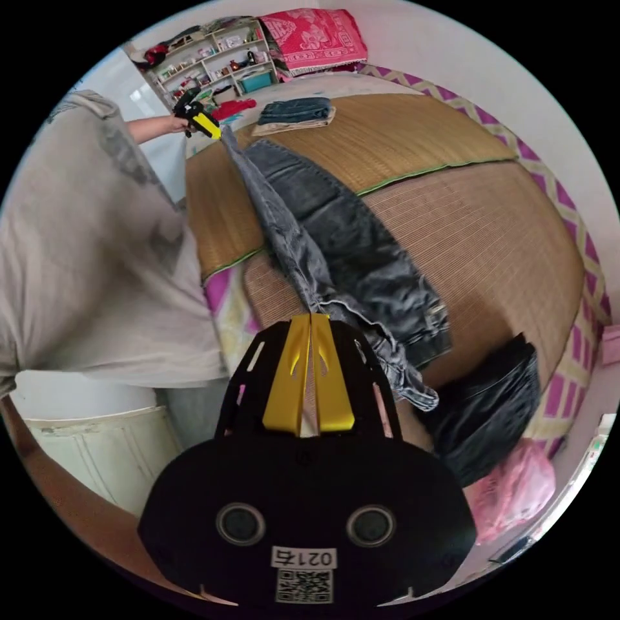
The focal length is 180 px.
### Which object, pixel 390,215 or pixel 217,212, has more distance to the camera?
Pixel 217,212 is more distant.

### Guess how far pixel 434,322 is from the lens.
It's about 41.7 centimetres away.

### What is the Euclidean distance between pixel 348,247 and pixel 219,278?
About 42.7 centimetres.

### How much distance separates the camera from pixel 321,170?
Estimated at 55.7 centimetres.

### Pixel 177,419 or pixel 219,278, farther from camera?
I'd go with pixel 177,419.

